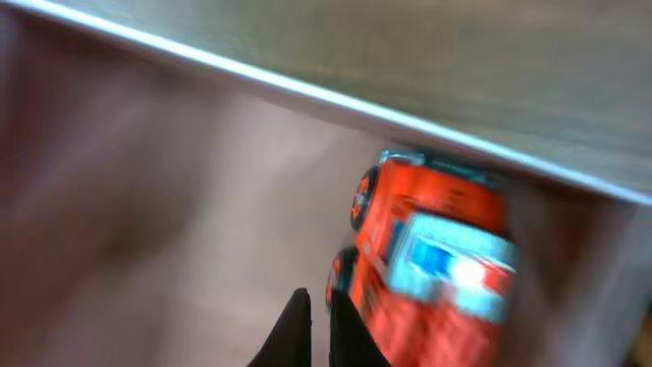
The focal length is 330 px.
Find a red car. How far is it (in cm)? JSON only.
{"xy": [424, 271], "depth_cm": 11.1}
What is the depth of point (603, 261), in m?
0.179
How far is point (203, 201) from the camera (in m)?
0.175
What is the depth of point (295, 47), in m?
0.164
